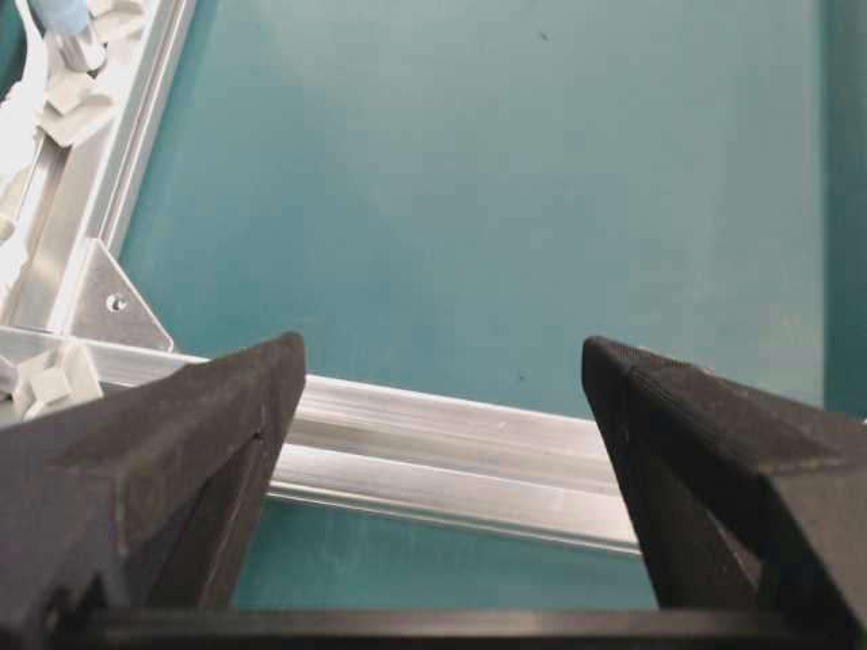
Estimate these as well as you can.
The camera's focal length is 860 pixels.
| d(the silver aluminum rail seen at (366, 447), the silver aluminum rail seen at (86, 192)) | 10.6 centimeters. |
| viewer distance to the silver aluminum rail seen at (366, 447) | 22.1 centimeters. |
